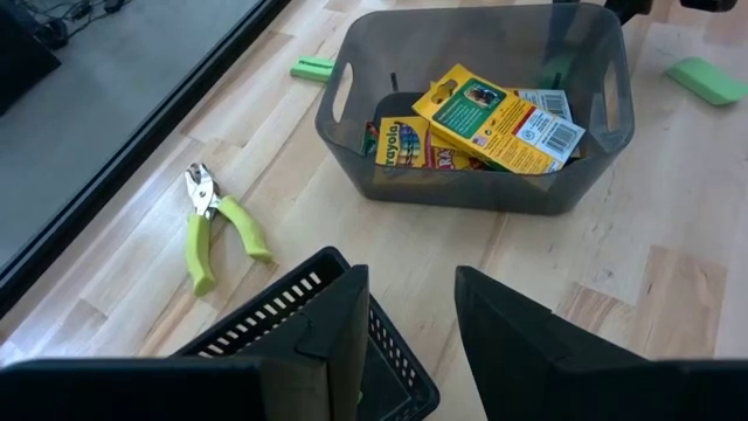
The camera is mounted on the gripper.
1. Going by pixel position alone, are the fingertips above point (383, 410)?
yes
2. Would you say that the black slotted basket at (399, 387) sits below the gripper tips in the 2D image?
yes
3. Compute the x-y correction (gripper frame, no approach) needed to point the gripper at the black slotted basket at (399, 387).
right: 0.4 centimeters; down: 13.3 centimeters
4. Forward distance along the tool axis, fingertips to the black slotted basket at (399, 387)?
9.4 centimeters
